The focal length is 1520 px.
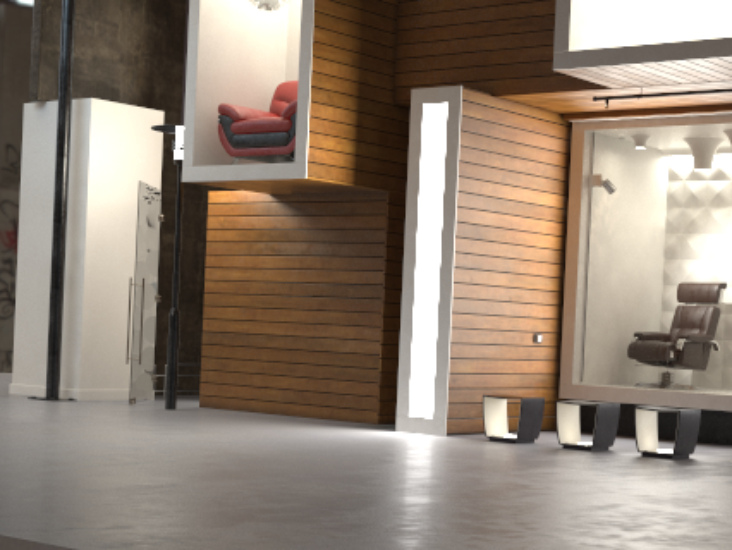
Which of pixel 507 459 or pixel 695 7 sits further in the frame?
pixel 695 7

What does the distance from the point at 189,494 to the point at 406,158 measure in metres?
7.15

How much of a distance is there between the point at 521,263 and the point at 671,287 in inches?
94.2

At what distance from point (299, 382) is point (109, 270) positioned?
2779 millimetres

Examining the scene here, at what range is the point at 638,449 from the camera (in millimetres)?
11991

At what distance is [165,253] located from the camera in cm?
1824

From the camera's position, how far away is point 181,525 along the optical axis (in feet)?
22.5

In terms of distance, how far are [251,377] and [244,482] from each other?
6806mm

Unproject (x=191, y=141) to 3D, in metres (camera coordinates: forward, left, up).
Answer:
(14.66, 1.64, 1.25)

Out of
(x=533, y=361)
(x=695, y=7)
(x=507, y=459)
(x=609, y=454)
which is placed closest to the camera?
(x=507, y=459)

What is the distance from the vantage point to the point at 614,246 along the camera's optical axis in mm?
15115

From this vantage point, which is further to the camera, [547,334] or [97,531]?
[547,334]

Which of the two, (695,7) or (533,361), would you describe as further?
(533,361)

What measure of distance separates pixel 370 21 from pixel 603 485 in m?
6.25

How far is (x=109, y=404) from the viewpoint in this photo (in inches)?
624

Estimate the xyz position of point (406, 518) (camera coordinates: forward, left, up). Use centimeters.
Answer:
(744, -20, -120)

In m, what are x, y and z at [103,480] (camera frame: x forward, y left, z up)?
(8.60, 1.47, -1.16)

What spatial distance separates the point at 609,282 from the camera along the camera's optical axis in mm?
15056

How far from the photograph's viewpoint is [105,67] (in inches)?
690

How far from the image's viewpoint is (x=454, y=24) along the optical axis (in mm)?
14196

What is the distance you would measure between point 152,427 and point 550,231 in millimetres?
4289

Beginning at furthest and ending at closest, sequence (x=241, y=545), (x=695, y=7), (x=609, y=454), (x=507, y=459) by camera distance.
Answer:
(x=695, y=7), (x=609, y=454), (x=507, y=459), (x=241, y=545)

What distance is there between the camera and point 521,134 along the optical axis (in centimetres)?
1416
